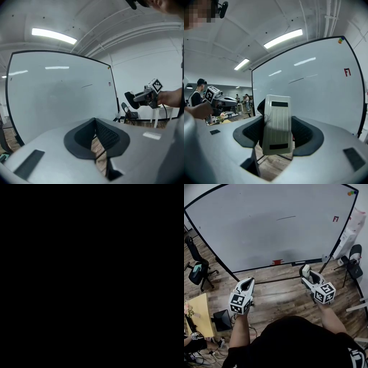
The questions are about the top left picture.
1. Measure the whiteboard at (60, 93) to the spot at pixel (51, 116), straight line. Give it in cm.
I'd say 17.7 centimeters.
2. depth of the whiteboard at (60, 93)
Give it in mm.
369 millimeters or so.
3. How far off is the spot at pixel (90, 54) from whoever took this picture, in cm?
Roughly 198.2 centimeters from the viewpoint.
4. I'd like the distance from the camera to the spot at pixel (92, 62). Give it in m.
It's 0.609 meters away.
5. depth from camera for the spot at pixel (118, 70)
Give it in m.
Estimated at 1.817 meters.
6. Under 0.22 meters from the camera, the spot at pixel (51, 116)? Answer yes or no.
no
